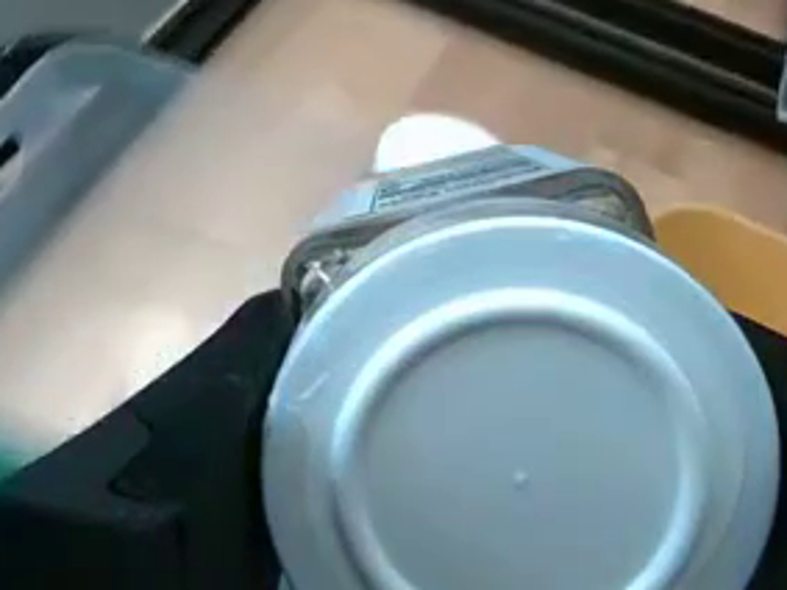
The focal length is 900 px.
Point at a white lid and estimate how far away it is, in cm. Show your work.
Location: (524, 452)
Edges: (265, 445), (777, 445)
Size in pixels = 777 - 265 = 512 px
True size ≈ 4.6 cm
Distance from the camera = focal length × true size / size in pixels = 900 × 4.6 / 512 = 8.1 cm
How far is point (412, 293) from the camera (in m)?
0.081
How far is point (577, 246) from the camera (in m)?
0.081
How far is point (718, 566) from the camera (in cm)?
8.0
